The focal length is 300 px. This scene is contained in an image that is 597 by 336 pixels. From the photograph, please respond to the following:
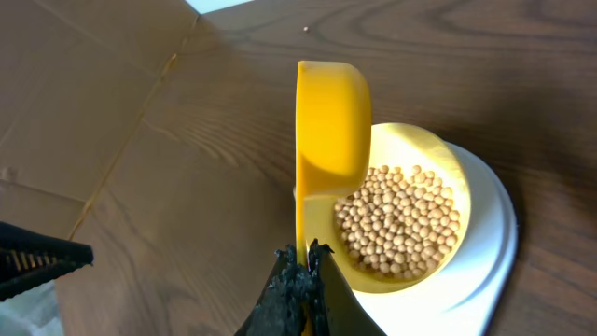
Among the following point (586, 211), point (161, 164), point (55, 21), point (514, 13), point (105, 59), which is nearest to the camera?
point (586, 211)

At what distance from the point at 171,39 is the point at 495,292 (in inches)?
35.53

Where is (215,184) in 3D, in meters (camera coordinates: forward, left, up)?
(0.474, 0.125, -0.028)

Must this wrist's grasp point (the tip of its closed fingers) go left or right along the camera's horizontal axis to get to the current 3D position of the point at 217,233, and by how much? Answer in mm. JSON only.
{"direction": "left", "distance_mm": 109}

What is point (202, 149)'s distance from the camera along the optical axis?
542 mm

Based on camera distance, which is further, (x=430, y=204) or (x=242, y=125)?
(x=242, y=125)

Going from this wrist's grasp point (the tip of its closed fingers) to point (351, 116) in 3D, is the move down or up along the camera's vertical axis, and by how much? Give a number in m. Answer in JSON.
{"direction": "up", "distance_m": 0.053}

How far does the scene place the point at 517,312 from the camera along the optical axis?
0.200m

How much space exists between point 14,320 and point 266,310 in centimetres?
104.1

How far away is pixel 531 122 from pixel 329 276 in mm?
251

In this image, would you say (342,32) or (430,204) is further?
(342,32)

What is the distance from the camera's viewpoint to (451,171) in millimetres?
197

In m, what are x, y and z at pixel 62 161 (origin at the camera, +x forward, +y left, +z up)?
(0.738, 0.575, 0.011)

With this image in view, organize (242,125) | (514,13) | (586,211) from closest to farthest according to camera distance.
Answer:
(586,211) < (514,13) < (242,125)

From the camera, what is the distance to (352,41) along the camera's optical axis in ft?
1.346

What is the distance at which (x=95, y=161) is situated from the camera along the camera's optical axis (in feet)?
2.571

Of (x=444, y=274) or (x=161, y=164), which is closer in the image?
(x=444, y=274)

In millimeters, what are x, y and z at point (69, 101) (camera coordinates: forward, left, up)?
(716, 540, 155)

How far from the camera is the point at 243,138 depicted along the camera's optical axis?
1.561 feet

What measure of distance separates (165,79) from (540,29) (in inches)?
31.58

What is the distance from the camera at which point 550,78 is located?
9.55 inches

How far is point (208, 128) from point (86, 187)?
0.466m

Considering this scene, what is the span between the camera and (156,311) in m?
0.442

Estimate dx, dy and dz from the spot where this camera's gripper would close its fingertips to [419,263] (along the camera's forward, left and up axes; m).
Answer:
(0.114, -0.086, -0.033)

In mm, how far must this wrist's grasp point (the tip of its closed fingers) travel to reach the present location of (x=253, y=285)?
278

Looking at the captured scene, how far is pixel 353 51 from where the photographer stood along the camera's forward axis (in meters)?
0.400

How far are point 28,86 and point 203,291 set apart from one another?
638 millimetres
